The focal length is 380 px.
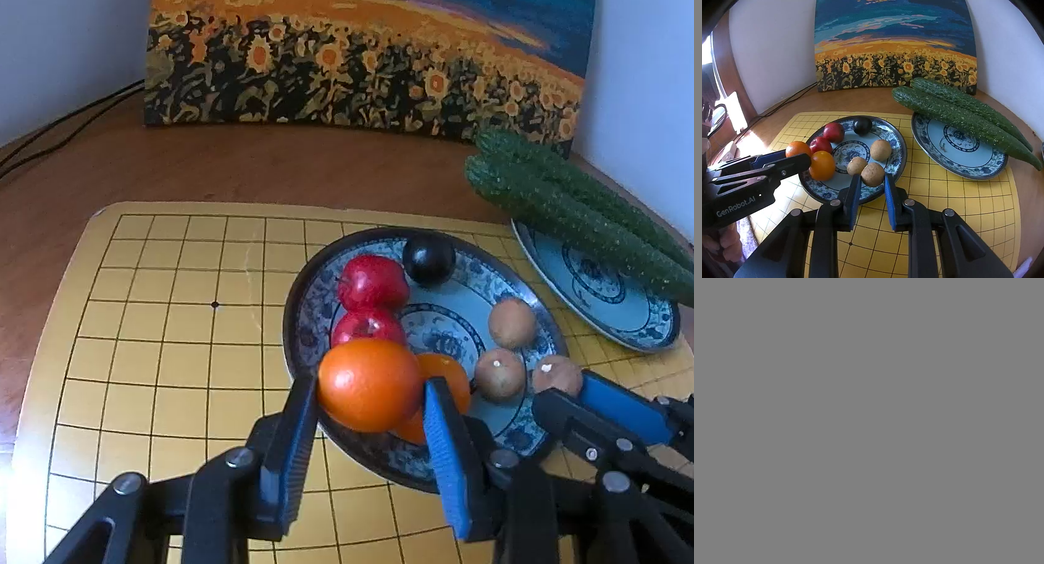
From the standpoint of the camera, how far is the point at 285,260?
0.670ft

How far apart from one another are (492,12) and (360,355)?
385 millimetres

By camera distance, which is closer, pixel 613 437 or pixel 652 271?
pixel 613 437

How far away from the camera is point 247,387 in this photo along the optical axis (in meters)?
0.152

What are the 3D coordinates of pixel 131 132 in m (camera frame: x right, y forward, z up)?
(-0.193, 0.277, 0.133)

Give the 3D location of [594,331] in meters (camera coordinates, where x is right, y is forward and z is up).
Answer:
(0.167, 0.214, -0.034)

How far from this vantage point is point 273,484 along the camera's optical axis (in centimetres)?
7.1

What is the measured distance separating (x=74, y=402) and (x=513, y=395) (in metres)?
0.194

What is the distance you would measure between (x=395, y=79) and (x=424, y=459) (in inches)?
12.64

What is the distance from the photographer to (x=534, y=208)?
221mm

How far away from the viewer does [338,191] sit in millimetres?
264

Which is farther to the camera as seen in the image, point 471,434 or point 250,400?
point 250,400

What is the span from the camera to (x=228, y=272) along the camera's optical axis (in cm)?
19.1

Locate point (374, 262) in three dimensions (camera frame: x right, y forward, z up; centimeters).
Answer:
(1.2, 16.7, 0.8)

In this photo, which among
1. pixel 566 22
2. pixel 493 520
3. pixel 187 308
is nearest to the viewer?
pixel 493 520

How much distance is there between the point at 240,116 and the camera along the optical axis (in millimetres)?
303

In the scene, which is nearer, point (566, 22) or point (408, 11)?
point (408, 11)

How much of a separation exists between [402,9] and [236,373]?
1.102ft

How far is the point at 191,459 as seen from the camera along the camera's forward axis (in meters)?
0.125

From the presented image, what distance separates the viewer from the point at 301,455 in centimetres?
8.5

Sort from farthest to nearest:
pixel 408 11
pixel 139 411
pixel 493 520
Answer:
pixel 408 11 > pixel 139 411 > pixel 493 520

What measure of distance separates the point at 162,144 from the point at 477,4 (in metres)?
0.331

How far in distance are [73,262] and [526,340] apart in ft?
0.819
